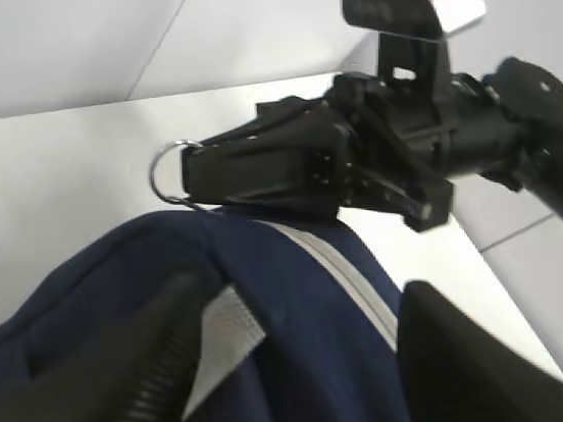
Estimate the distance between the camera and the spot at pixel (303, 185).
Roughly 231mm.
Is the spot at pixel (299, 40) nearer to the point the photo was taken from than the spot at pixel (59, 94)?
No.
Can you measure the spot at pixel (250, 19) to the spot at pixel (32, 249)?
I get 327mm.
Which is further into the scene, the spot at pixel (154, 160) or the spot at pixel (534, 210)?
The spot at pixel (534, 210) is the more distant one.
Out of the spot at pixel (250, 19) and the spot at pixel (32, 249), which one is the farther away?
The spot at pixel (250, 19) is further.
